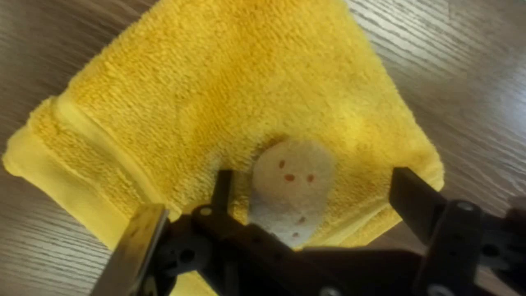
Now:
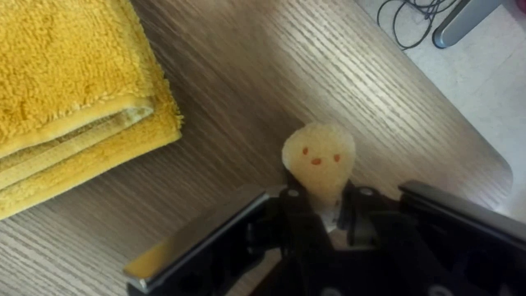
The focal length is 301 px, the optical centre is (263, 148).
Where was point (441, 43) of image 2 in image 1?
out of view
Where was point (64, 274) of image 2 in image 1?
out of view
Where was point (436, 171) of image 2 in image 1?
out of view
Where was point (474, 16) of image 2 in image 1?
out of view
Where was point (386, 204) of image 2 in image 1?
on the gripper
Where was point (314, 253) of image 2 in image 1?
on the gripper
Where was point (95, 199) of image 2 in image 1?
hidden
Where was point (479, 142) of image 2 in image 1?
out of view
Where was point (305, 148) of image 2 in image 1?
moved
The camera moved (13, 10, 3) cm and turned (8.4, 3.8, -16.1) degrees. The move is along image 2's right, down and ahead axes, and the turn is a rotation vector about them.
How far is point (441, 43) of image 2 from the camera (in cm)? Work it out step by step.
Match in image 1: out of view, so can't triangulate
Depth ~ 95.8 cm
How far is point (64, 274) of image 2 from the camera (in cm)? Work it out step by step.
Match in image 1: out of view, so can't triangulate
Depth ~ 17.6 cm
